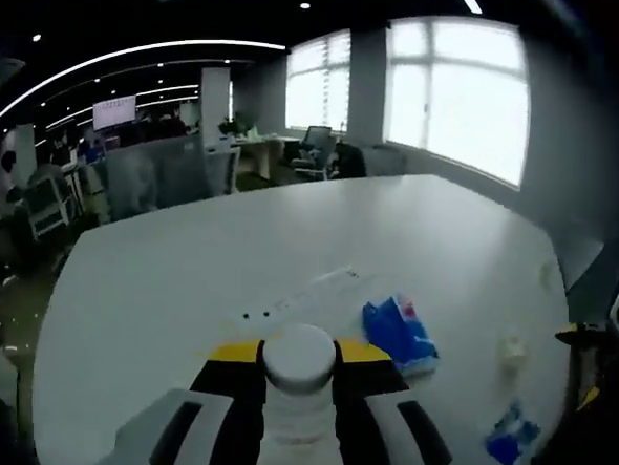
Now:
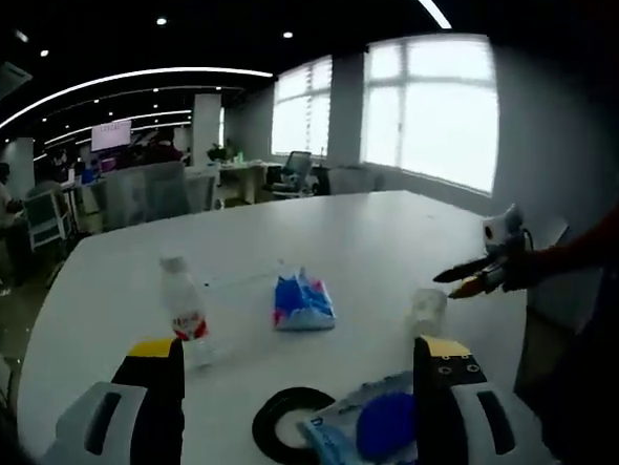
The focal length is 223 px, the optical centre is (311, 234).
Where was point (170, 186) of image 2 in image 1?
[183, 165]
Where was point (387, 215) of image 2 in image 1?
[434, 207]
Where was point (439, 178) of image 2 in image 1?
[464, 164]
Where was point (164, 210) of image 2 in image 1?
[174, 193]
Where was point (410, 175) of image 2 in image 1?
[435, 158]
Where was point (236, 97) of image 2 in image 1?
[246, 69]
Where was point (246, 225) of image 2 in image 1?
[280, 214]
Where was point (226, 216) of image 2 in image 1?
[252, 202]
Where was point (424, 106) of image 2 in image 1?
[451, 88]
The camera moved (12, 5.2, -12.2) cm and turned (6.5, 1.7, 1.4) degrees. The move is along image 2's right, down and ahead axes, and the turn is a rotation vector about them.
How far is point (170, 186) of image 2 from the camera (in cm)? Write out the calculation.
Match in image 1: (183, 165)
Lens distortion: too large to triangulate
Depth by eye ≈ 91.4 cm
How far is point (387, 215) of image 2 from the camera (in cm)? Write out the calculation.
Match in image 1: (434, 207)
Lens distortion: too large to triangulate
Depth by eye ≈ 88.6 cm
